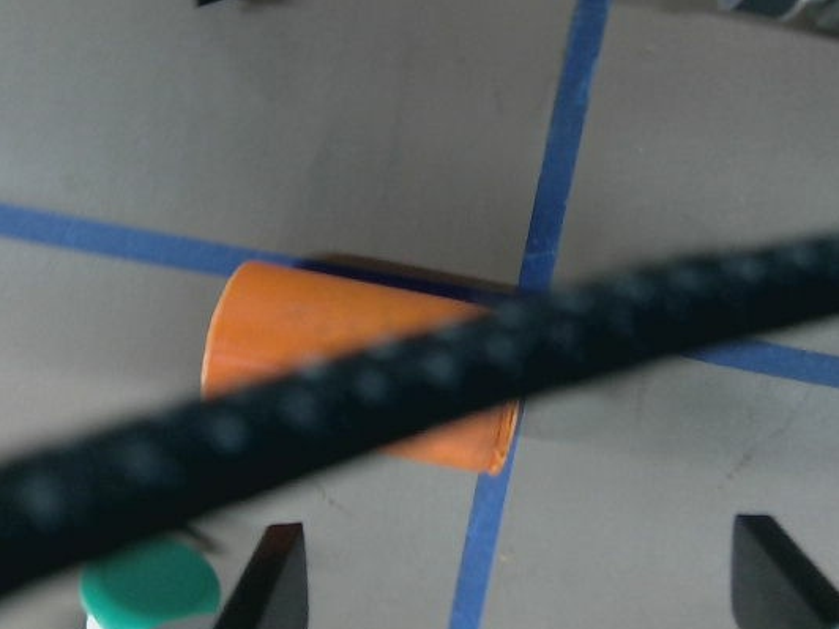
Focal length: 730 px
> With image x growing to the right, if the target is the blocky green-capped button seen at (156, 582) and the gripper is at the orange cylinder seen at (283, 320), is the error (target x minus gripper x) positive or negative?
negative
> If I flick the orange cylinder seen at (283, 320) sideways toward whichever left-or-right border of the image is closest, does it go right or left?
left
